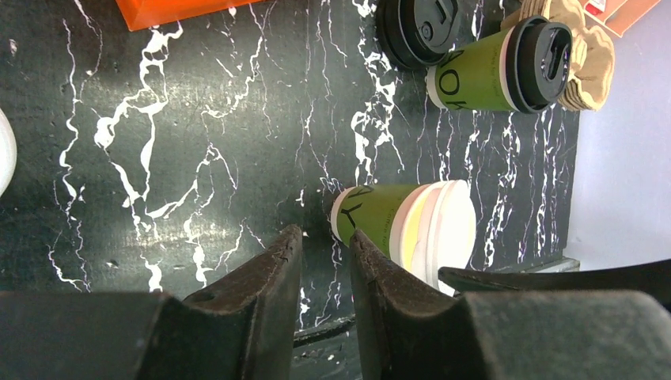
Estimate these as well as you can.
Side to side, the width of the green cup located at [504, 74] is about 7.2 centimetres.
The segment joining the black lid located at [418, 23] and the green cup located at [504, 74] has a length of 9.3 centimetres.
